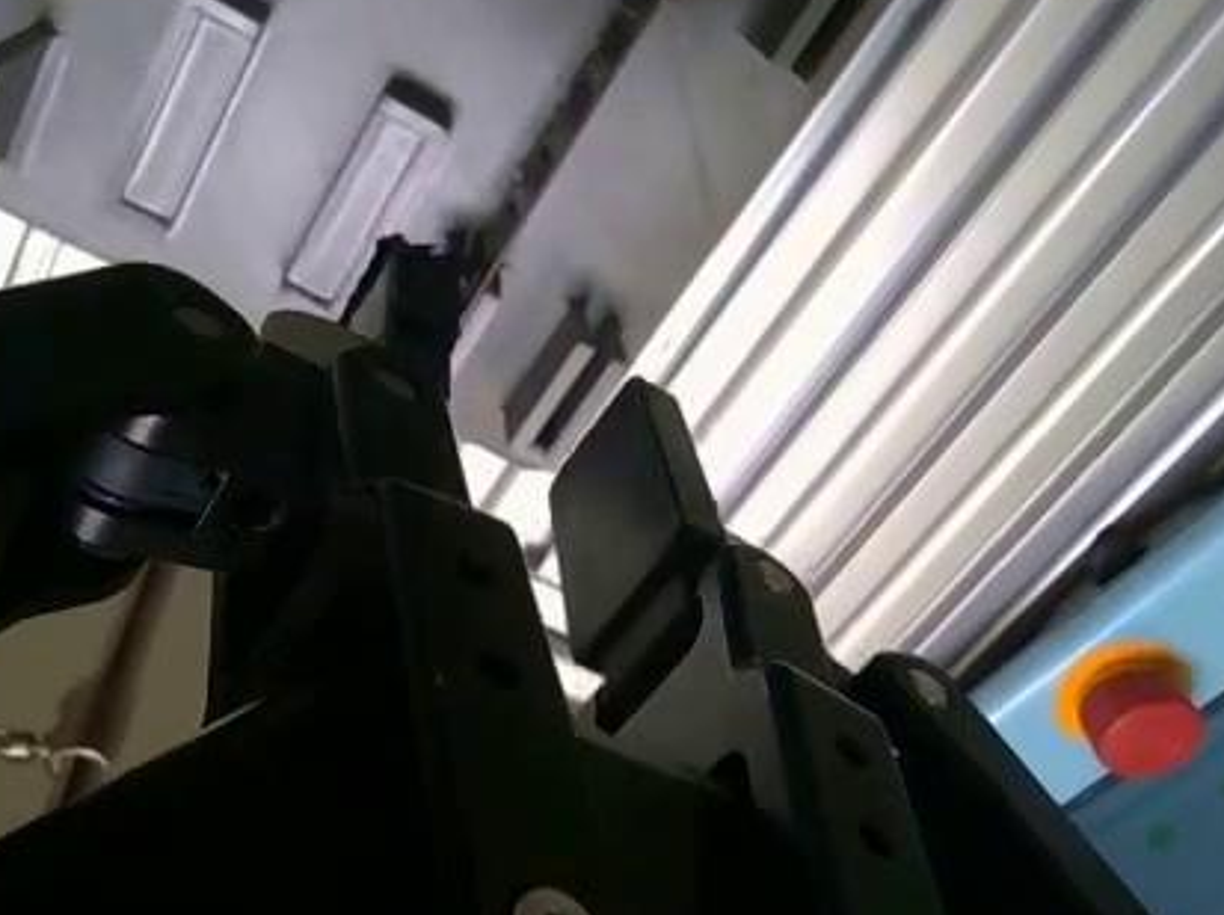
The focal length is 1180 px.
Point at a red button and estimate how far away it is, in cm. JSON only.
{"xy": [1142, 724], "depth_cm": 31.1}
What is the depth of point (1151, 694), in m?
0.311
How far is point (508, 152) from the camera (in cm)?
27.6
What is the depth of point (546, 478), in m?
0.330
